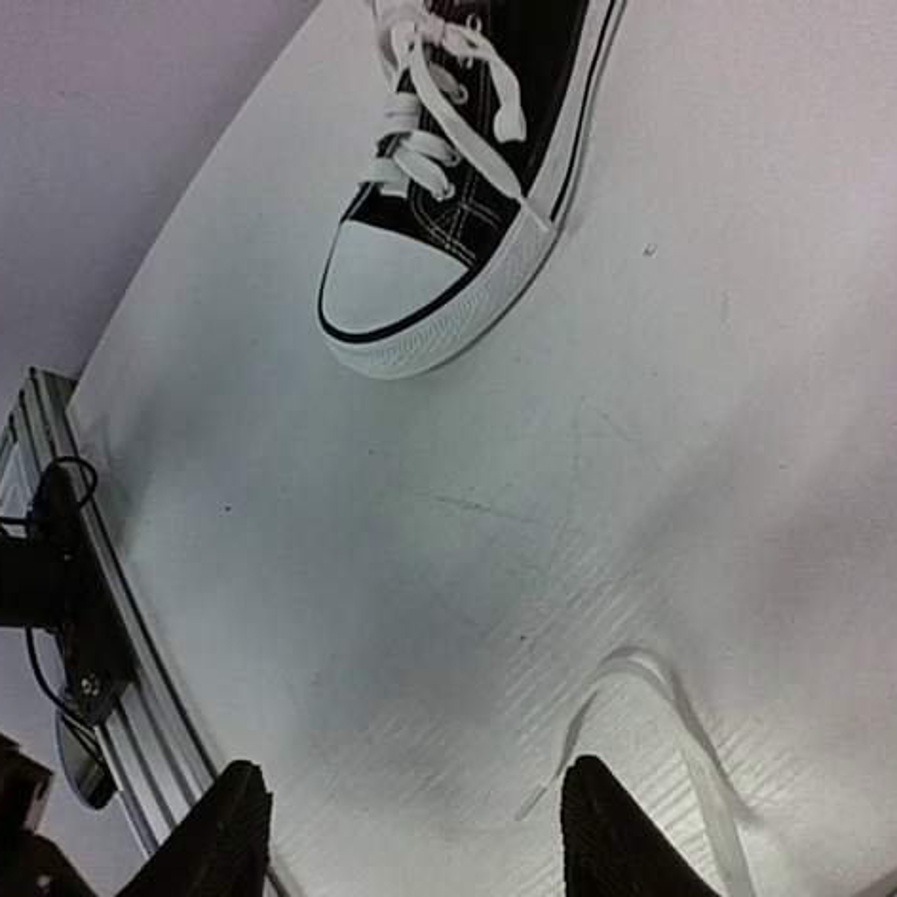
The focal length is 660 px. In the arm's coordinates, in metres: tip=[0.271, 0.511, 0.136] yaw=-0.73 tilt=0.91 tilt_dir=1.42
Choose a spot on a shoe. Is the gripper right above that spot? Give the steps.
Shoe: pixel (449, 227)
Going straight down, the gripper lands at: (655, 692)
Gap right in the picture ≈ -0.051 m
Gap up in the picture ≈ 0.171 m
Picture right, in the arm's axes = (cos(yaw), sin(yaw)) = (cos(-0.73), sin(-0.73)) = (0.745, -0.667)
Picture up, in the arm's axes = (-sin(yaw), cos(yaw)) = (0.667, 0.745)
Move = gap right × picture right + gap up × picture up = -0.051 × (0.745, -0.667) + 0.171 × (0.667, 0.745) = (0.076, 0.161) m
Target = tip + move = (0.271, 0.511) + (0.076, 0.161) = (0.347, 0.672) m
Distance to move = √(0.076² + 0.161²) = 0.178 m
Lined up (within 0.02 m)? 0.178 ≥ 0.02, so no
